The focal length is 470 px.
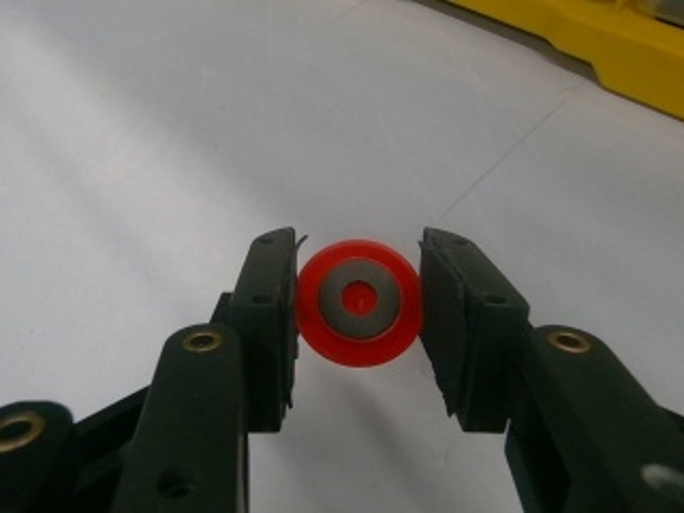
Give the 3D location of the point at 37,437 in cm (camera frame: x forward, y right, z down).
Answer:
(5.2, -3.5, 2.1)

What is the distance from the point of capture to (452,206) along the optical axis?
171 millimetres

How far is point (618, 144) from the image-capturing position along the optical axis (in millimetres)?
184

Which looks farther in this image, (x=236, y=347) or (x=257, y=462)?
(x=257, y=462)

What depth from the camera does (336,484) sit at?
12.2 centimetres

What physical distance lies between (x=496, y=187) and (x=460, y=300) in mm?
111

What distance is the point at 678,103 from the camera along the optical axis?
0.184m

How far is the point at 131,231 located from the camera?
0.169 meters

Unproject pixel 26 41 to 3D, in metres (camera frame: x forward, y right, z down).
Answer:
(0.243, -0.171, -0.117)

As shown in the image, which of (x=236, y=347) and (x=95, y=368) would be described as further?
(x=95, y=368)

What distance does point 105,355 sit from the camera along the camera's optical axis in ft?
0.467

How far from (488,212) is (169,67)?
0.547 ft

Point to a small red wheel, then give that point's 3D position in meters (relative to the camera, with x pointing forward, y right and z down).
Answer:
(360, 302), at (0.090, 0.003, 0.009)

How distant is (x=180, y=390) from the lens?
5.8 cm

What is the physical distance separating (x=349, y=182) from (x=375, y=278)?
0.096 metres

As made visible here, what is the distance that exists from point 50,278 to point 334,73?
0.148m

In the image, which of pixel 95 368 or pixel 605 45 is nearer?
pixel 95 368

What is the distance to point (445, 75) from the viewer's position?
0.695ft
